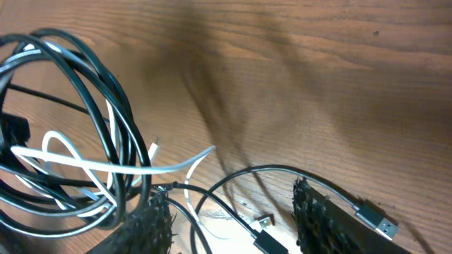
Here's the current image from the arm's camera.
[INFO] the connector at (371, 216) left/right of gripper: right
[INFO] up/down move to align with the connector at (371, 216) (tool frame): down by 8 cm
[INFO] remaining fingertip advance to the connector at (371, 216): 7 cm
